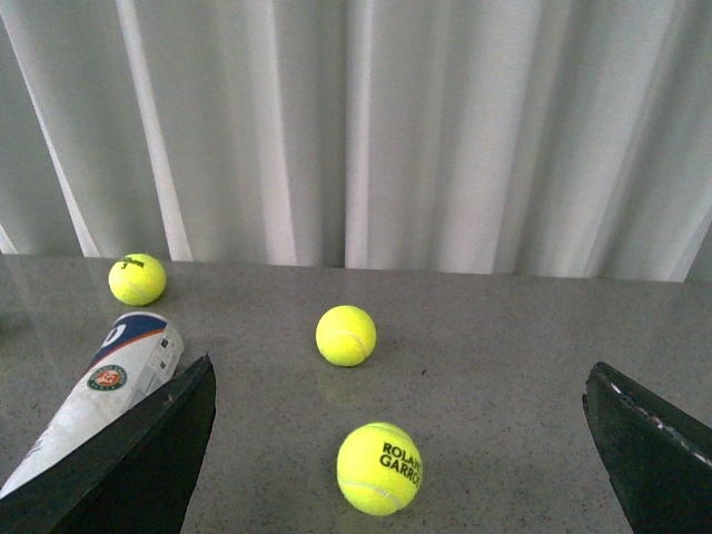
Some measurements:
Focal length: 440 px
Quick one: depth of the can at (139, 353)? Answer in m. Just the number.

0.411

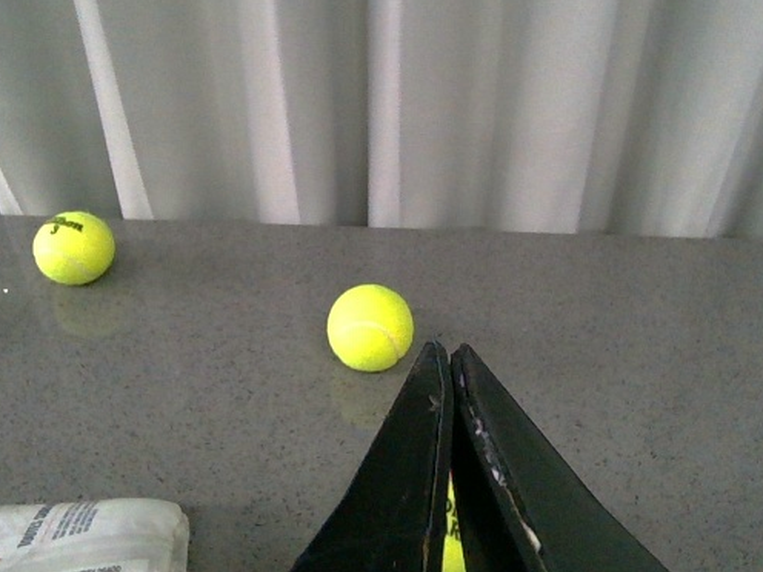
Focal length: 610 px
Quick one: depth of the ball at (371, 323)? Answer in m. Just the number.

0.465

